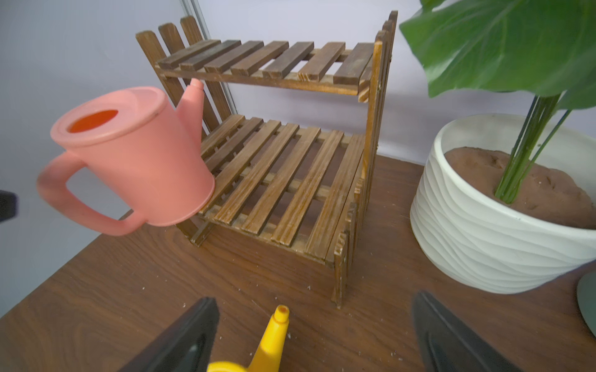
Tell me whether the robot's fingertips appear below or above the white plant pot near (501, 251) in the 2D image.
below
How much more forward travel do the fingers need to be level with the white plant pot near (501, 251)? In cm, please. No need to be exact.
12cm
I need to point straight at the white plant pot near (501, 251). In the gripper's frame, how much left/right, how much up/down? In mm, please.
right by 217mm / down by 76mm
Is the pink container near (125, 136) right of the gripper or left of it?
left
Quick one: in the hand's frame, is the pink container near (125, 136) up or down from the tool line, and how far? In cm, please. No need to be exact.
up by 4cm
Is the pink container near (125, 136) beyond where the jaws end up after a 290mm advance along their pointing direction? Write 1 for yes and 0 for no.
0
